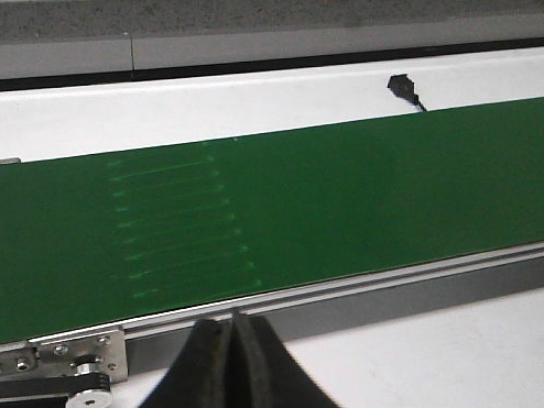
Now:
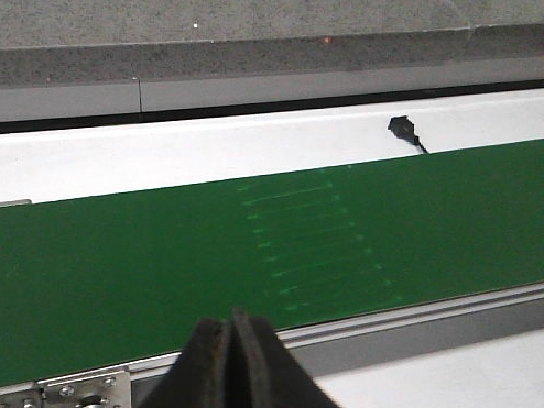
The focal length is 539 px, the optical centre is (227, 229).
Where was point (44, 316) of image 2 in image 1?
[36, 275]
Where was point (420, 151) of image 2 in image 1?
[418, 109]
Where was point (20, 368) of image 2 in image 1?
[12, 327]
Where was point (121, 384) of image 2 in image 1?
[115, 343]
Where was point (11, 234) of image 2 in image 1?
[1, 193]
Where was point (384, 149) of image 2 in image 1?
[383, 107]
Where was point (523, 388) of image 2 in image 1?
[518, 347]
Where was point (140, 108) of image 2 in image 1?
[132, 65]
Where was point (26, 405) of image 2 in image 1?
[20, 364]
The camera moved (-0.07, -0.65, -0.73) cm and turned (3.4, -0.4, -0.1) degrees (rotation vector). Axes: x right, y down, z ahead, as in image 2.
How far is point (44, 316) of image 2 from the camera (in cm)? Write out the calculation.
Same point in image 1: (36, 275)
Lens distortion: small
Corrected for the turn = (36, 275) rotated by (-3.4, 0.4, 0.1) degrees = (39, 307)
Parallax in y = 307 - 316 = -9 px, too small to triangulate
Estimated depth ≈ 34.2 cm
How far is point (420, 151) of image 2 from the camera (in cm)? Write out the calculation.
Same point in image 1: (418, 109)
Lens distortion: small
Corrected for the turn = (418, 109) rotated by (-3.4, 0.4, 0.1) degrees = (420, 142)
Parallax in y = 142 - 151 = -9 px, too small to triangulate
Estimated depth ≈ 59.4 cm
